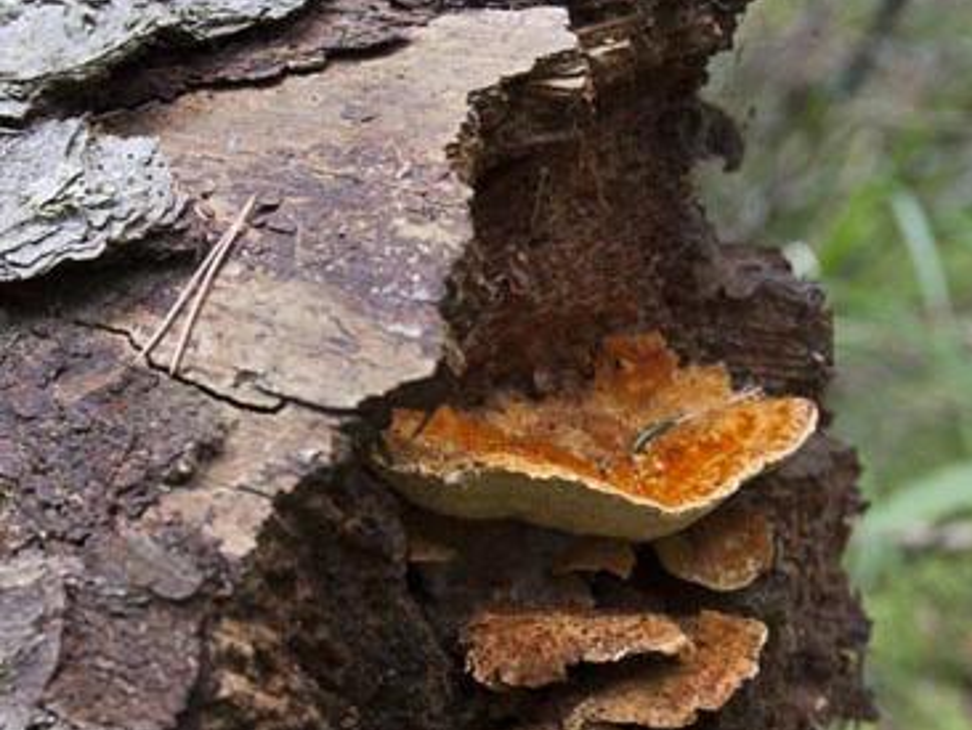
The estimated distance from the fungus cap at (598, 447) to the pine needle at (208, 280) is 0.09 m.
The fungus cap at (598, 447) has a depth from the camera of 0.57 m.
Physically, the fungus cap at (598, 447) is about 0.09 m in length.
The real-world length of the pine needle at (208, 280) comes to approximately 0.04 m.
